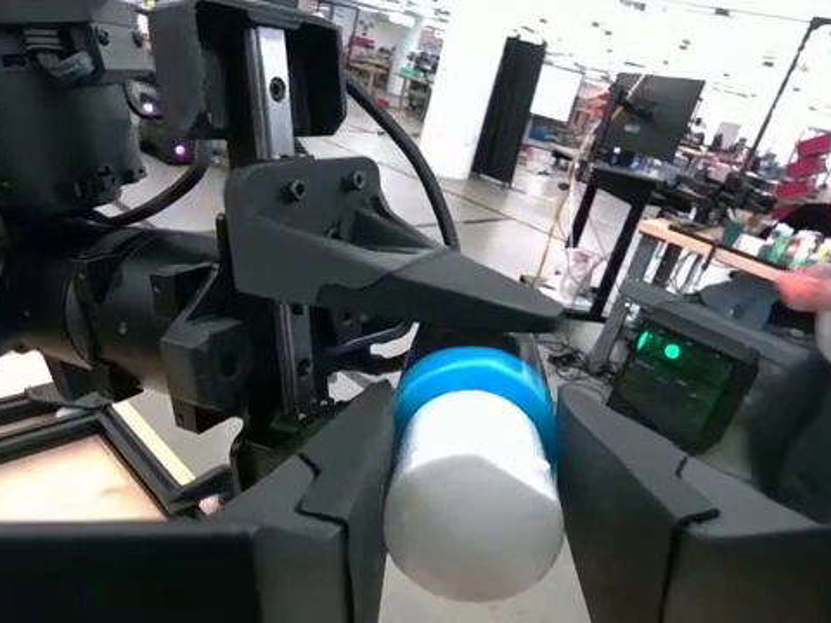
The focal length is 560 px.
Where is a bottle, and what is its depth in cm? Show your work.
Position in the image: (475, 526)
Endpoints: (393, 475), (553, 475)
Size in the image = 553 - 393 = 160 px
True size ≈ 2.5 cm
Depth = focal length × true size / size in the image = 560 × 2.5 / 160 = 8.8 cm
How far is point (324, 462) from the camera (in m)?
0.073
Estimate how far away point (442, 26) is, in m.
5.573
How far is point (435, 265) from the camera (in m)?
0.131
